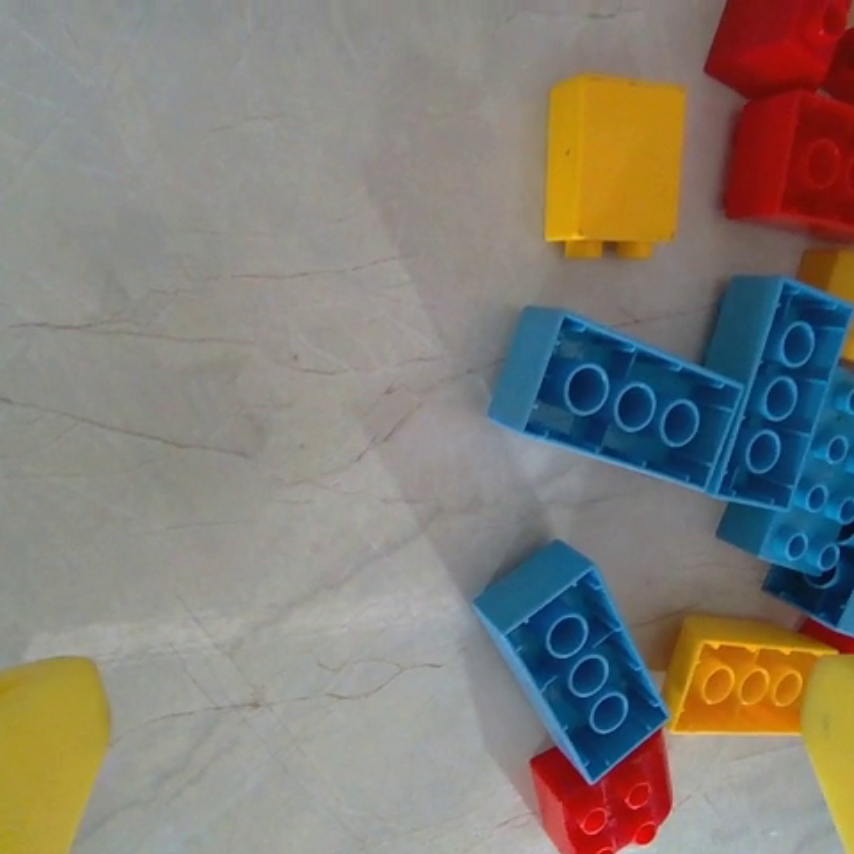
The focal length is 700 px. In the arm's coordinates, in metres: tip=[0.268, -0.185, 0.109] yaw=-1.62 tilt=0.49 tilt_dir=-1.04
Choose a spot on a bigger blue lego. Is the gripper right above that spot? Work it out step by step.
Bigger blue lego: pixel (555, 627)
Where the gripper would land: (301, 507)
Offset right in the image ≈ 0.066 m
Offset up in the image ≈ -0.039 m
Image right, in the arm's axes = (cos(yaw), sin(yaw)) = (cos(-1.62), sin(-1.62)) = (-0.049, -0.999)
Image up, in the arm's axes = (-sin(yaw), cos(yaw)) = (0.999, -0.049)
Move = offset right × image right + offset up × image up = 0.066 × (-0.049, -0.999) + (-0.039) × (0.999, -0.049) = (-0.042, -0.064) m
Goal = tip + move = (0.268, -0.185) + (-0.042, -0.064) = (0.226, -0.249) m
Length of the move = √((-0.042)² + (-0.064)²) = 0.077 m
Lined up (within 0.02 m)? 0.077 ≥ 0.02, so no
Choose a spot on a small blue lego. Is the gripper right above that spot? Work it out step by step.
Small blue lego: pixel (781, 330)
Where the gripper would land: (301, 507)
Offset right in the image ≈ 0.131 m
Offset up in the image ≈ 0.042 m
Image right, in the arm's axes = (cos(yaw), sin(yaw)) = (cos(-1.62), sin(-1.62)) = (-0.049, -0.999)
Image up, in the arm's axes = (-sin(yaw), cos(yaw)) = (0.999, -0.049)
Move = offset right × image right + offset up × image up = 0.131 × (-0.049, -0.999) + 0.042 × (0.999, -0.049) = (0.036, -0.133) m
Goal = tip + move = (0.268, -0.185) + (0.036, -0.133) = (0.304, -0.318) m
Length of the move = √(0.036² + (-0.133)²) = 0.138 m
Lined up (within 0.02 m)? 0.138 ≥ 0.02, so no
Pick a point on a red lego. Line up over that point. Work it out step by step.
Red lego: pixel (837, 169)
Where the gripper would land: (301, 507)
Offset right in the image ≈ 0.144 m
Offset up in the image ≈ 0.086 m
Image right, in the arm's axes = (cos(yaw), sin(yaw)) = (cos(-1.62), sin(-1.62)) = (-0.049, -0.999)
Image up, in the arm's axes = (-sin(yaw), cos(yaw)) = (0.999, -0.049)
Move = offset right × image right + offset up × image up = 0.144 × (-0.049, -0.999) + 0.086 × (0.999, -0.049) = (0.079, -0.148) m
Goal = tip + move = (0.268, -0.185) + (0.079, -0.148) = (0.347, -0.333) m
Length of the move = √(0.079² + (-0.148)²) = 0.168 m
Lined up to begin with (within 0.02 m)? 0.168 ≥ 0.02, so no
